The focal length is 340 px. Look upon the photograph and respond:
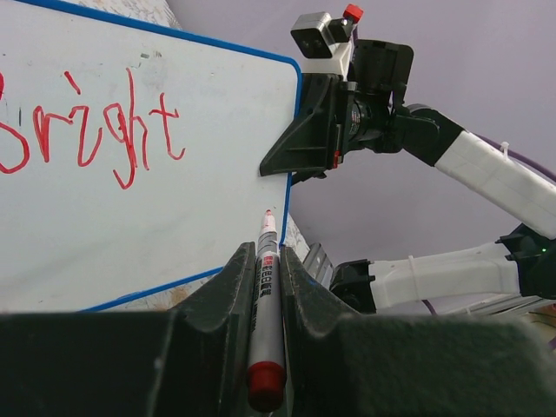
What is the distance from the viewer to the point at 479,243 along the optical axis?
2.418 feet

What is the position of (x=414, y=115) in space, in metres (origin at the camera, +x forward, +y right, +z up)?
(0.404, 0.171, 0.114)

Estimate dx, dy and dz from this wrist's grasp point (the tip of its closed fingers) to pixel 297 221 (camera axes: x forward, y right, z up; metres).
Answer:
(0.700, 0.067, -0.005)

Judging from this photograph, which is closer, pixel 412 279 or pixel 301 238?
pixel 412 279

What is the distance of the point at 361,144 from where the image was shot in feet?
1.46

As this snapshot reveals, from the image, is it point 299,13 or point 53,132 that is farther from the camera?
point 299,13

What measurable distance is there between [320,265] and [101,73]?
2.145 ft

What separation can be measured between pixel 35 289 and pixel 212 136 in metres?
0.17

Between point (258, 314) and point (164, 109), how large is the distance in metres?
0.21

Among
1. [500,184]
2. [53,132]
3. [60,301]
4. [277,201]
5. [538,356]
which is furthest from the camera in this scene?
[500,184]

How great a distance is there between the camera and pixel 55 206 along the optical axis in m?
0.22

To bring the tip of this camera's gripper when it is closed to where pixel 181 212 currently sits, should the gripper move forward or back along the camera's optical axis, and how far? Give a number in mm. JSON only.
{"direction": "forward", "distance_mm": 142}

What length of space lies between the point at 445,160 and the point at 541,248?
183 millimetres

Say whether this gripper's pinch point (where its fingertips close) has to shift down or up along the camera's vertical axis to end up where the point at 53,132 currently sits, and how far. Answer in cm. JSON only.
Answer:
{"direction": "up", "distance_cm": 6.9}

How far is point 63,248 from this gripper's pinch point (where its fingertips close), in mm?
163

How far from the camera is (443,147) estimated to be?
0.41 m

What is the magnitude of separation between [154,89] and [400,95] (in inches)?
11.43

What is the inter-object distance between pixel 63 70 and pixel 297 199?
0.65 metres

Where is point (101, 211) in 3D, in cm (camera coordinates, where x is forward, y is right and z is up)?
(24.4, -12.2, 0.0)

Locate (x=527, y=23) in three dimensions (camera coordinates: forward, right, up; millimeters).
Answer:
(597, 454, 334)

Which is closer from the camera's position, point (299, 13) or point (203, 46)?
point (203, 46)

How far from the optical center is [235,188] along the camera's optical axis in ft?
1.07

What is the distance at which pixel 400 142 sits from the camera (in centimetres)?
41.6

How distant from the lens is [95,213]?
0.24 m

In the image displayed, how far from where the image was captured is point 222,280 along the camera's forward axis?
0.10 meters

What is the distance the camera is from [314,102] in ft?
1.16

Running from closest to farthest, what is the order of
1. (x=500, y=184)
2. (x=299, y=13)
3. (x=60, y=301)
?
(x=60, y=301) → (x=500, y=184) → (x=299, y=13)
